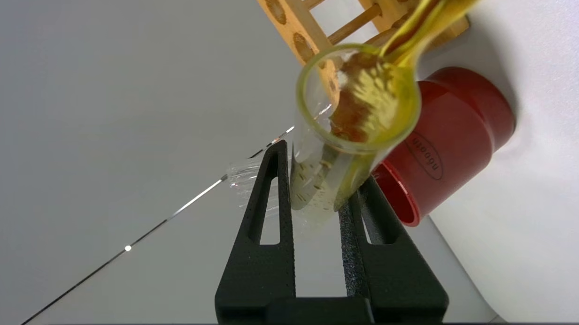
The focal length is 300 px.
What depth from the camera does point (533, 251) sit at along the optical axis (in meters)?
0.276

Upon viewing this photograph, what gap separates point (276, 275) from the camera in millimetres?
74

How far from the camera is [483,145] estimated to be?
18.8 centimetres

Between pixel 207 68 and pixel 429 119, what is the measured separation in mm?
275

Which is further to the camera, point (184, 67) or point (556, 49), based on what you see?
point (184, 67)

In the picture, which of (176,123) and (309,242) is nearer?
(176,123)

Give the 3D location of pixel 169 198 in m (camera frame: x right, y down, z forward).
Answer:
(-0.149, 0.045, 0.373)

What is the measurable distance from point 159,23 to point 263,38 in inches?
4.88

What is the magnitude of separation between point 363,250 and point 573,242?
0.800 feet

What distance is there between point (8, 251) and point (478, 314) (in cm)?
64.0

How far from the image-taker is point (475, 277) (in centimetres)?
43.4

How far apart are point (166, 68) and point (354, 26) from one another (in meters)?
0.244

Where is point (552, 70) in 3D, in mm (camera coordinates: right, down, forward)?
(138, -48, 159)

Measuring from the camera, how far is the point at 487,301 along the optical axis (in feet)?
1.499

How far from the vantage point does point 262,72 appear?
37.9 cm

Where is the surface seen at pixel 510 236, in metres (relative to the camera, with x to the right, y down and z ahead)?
(0.213, 0.072, 0.293)

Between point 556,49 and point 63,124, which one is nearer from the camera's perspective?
point 556,49

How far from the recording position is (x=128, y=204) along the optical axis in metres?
0.366

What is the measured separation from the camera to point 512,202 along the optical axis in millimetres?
256

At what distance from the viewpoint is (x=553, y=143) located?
7.30 inches

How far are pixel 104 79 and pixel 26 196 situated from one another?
165 millimetres
